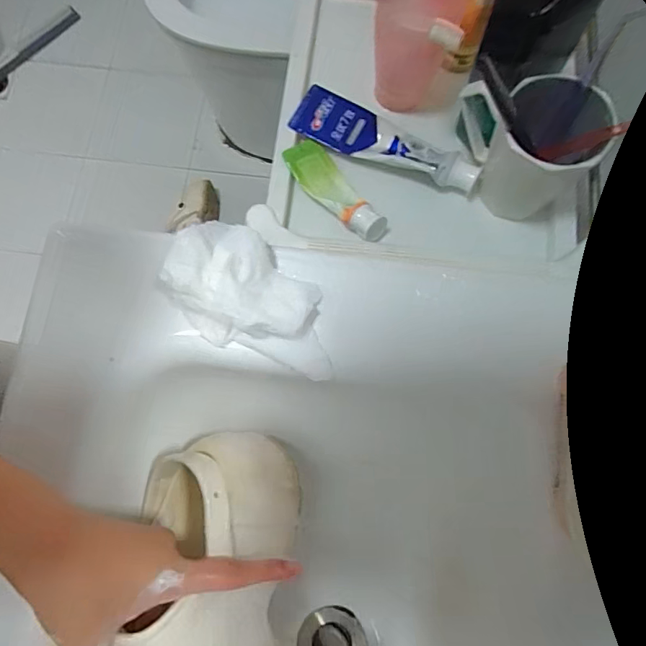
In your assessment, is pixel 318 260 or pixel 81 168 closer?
pixel 318 260

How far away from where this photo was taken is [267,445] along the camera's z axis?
1.145 ft

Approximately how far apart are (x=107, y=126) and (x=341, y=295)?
1.345 meters

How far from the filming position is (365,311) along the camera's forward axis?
1.086 feet

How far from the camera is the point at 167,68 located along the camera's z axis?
1.320 meters

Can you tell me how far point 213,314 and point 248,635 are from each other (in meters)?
0.214

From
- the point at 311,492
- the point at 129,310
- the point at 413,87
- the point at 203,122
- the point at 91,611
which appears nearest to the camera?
the point at 91,611

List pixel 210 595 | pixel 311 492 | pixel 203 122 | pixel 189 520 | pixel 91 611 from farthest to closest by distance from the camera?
pixel 203 122
pixel 311 492
pixel 189 520
pixel 210 595
pixel 91 611

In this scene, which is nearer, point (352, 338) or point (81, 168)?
point (352, 338)

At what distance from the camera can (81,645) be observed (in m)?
0.238

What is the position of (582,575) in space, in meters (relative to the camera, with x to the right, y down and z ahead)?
(0.174, 0.169, 0.303)

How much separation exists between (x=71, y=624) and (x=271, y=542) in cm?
12.3

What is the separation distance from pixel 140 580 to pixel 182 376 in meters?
0.131

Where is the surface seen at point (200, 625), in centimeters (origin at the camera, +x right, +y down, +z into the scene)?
(-7.6, 18.7, 28.0)

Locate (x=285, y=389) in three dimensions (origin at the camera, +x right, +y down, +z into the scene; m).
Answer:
(-0.029, 0.052, 0.350)

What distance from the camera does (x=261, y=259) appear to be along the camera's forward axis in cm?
31.0

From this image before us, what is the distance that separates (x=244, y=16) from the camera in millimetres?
1005

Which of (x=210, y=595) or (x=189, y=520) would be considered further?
(x=189, y=520)

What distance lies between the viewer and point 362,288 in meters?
0.325

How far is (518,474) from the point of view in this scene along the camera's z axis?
322 millimetres

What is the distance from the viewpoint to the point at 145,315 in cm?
31.6

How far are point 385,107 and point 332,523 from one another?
1.379 feet

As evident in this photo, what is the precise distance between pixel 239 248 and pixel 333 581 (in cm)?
30.0
